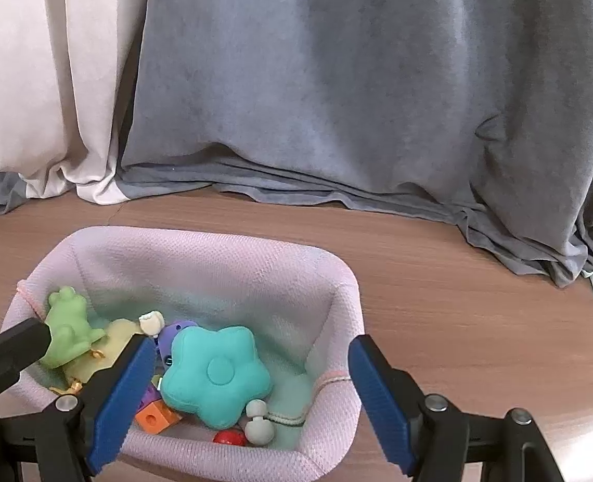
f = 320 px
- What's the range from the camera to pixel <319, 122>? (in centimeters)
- Pixel <319, 122> is at a depth of 40.3 centimeters.
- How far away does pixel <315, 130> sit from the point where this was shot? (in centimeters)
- Along the camera's viewing axis, pixel <315, 130> is 40.8 centimeters out.
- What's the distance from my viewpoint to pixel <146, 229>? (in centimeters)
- Pixel <146, 229> has a depth from the camera of 21.5 centimeters.
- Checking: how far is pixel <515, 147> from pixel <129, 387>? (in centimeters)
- The estimated distance from pixel <129, 387> to pixel <515, 147> is 43.7 centimeters.
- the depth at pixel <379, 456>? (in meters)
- From the lens, pixel <379, 456> is about 0.207 meters away.
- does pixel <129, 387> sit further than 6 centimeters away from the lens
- yes
